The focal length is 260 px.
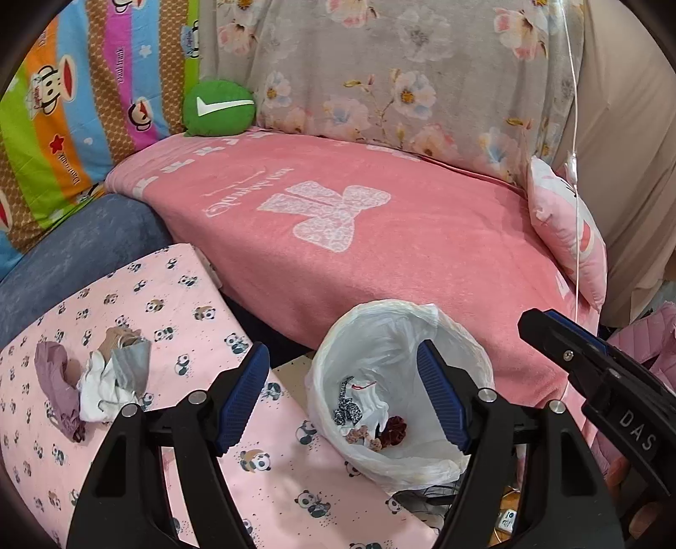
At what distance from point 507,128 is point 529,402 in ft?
2.620

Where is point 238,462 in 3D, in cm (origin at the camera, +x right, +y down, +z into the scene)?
(-11.4, 20.2, 21.3)

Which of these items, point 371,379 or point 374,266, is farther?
point 371,379

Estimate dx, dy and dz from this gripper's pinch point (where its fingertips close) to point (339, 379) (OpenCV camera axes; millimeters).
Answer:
(-8, 153, 320)

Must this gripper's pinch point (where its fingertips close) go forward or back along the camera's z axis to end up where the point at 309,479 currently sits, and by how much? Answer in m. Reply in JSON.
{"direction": "forward", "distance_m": 0.081}

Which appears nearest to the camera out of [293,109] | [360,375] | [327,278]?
[327,278]

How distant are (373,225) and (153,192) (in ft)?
1.997

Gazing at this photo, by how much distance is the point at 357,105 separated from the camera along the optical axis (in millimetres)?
808

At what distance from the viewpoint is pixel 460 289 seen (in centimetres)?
39.4

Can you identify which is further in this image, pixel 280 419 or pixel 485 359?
pixel 485 359

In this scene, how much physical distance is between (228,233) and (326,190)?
9.85 inches

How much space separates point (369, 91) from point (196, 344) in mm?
914

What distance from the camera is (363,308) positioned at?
1.102ft

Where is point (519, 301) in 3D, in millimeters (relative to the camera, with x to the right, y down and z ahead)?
(312, 44, 385)

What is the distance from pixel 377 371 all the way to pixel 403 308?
0.571ft

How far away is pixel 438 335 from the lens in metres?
0.369

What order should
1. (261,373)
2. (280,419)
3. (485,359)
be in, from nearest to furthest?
1. (261,373)
2. (280,419)
3. (485,359)

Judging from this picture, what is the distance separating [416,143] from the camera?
828 millimetres

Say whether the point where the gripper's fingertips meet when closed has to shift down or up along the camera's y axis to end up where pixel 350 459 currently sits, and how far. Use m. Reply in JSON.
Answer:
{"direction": "down", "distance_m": 0.143}

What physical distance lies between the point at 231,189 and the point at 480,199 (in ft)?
2.184

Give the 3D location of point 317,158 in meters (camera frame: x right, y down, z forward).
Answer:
(-0.080, -0.362, 0.734)

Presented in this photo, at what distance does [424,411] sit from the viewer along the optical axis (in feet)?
1.343

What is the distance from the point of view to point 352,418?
0.438m

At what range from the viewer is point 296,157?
72.4cm

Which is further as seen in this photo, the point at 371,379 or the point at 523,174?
the point at 523,174

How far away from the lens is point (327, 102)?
2.755 feet

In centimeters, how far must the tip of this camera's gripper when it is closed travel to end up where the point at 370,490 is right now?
21.0
